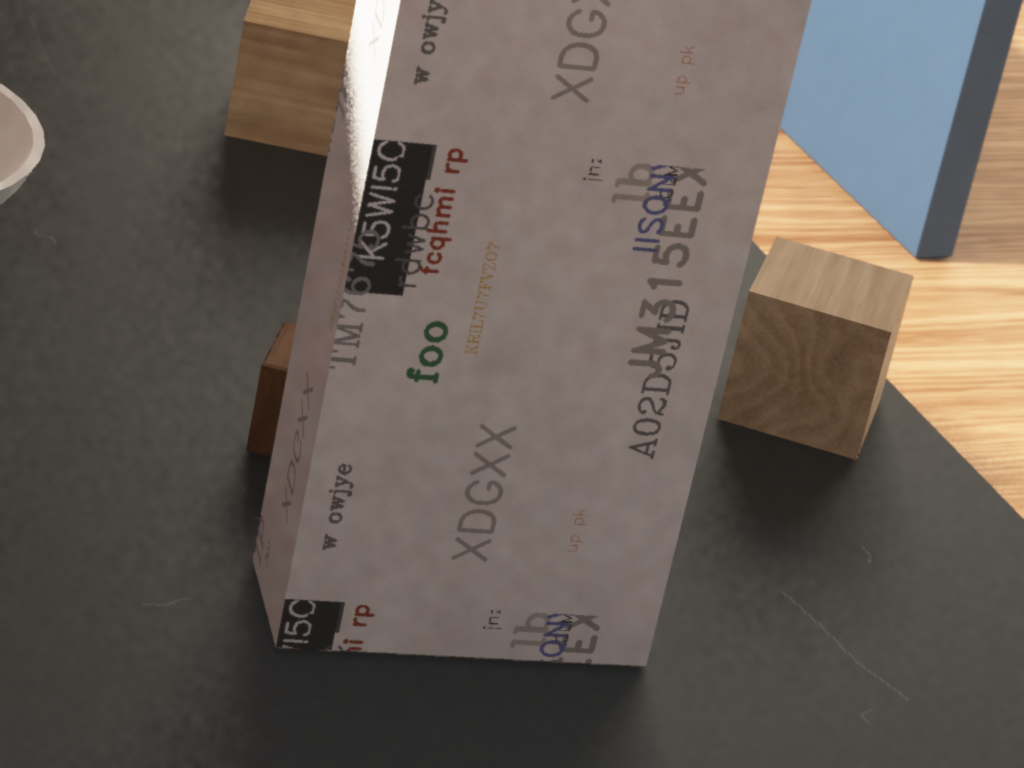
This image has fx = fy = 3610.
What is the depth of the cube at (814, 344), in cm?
98.8
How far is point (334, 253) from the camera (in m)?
0.781
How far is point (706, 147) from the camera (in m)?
0.770
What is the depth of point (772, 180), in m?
2.814
